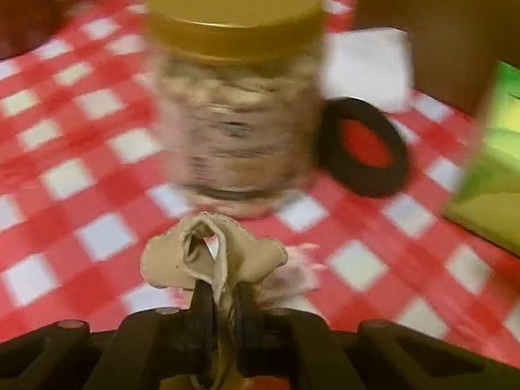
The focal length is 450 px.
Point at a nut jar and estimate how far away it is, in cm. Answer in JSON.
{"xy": [234, 15], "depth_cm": 17.8}
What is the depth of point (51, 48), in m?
0.390
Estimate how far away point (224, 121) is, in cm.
21.2
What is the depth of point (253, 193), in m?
0.257
